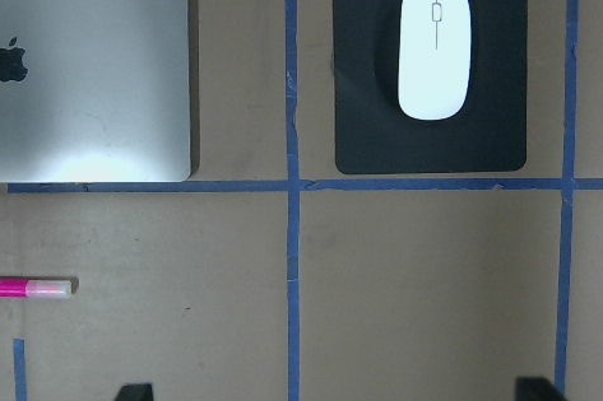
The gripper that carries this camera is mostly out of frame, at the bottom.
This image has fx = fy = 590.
> What forward advance puts the fingertips level with the notebook at (33, 46) in cm? No need to be exact. Leave out the unit.
36
> What forward advance puts the fingertips level with the mouse in cm? No need to be exact. Leave out the unit.
34
> what in-plane offset gets the end effector aligned with the mouse in the wrist cam view
Give it in cm. No need to be exact. Leave out the unit. Count right and up as positive.
[11, 16]
> How far must I translate sideways so my jaws align with the notebook at (33, 46) in cm? No need to be exact. Leave out the unit. Positive means right.
-23
